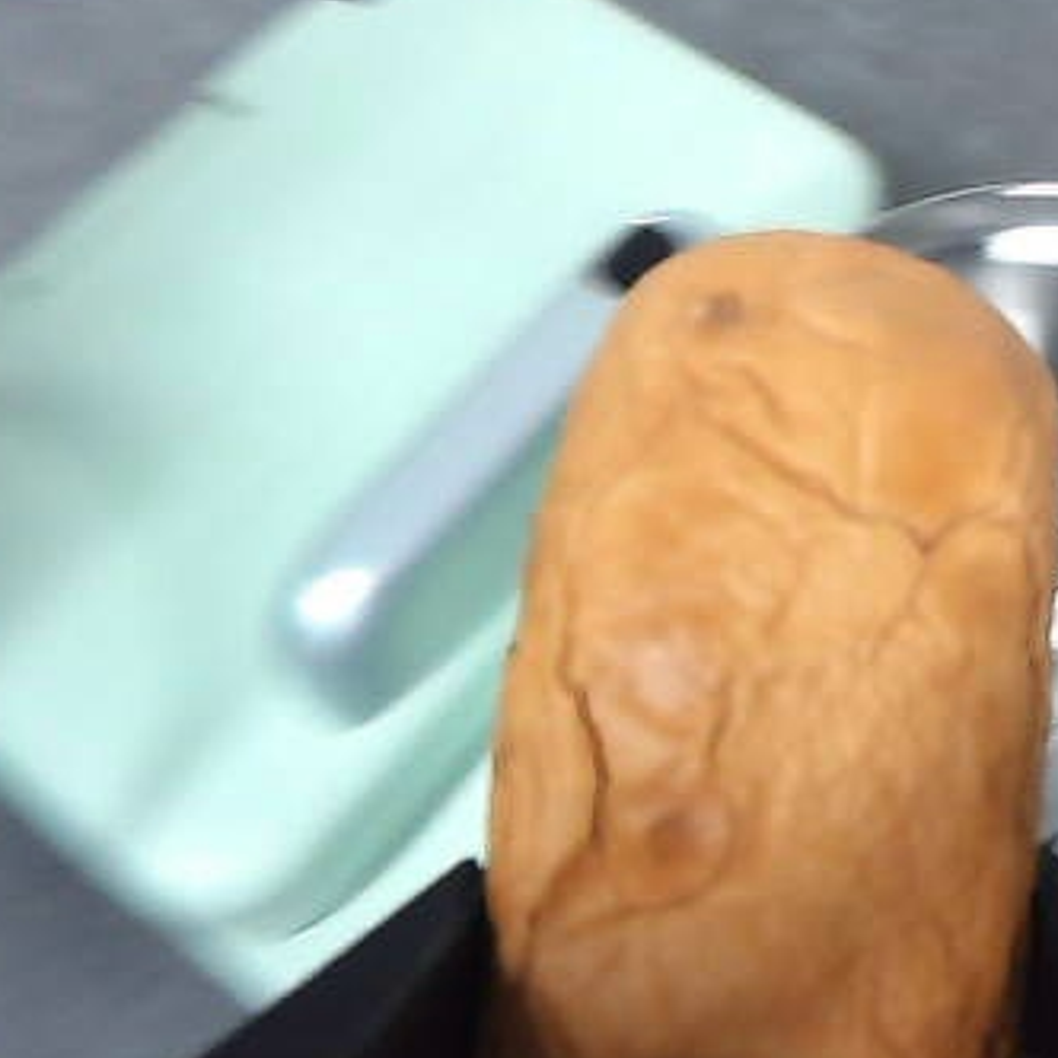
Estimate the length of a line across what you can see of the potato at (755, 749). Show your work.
Physical size ≈ 4.2 cm
Edges: (499, 733), (1040, 768)
Apparent size = √((1040 − 499)² + (768 − 733)²) = 542 px
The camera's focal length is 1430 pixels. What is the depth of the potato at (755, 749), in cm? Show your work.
Distance from the camera = focal length × physical size ÷ apparent size = 1430 × 4.2 ÷ 542 = 11.1 cm
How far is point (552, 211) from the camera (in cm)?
37.9
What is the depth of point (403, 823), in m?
0.34
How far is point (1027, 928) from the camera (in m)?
0.11
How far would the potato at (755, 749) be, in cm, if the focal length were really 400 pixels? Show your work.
Distance from the camera = focal length × physical size ÷ apparent size = 400 × 4.2 ÷ 542 = 3.1 cm
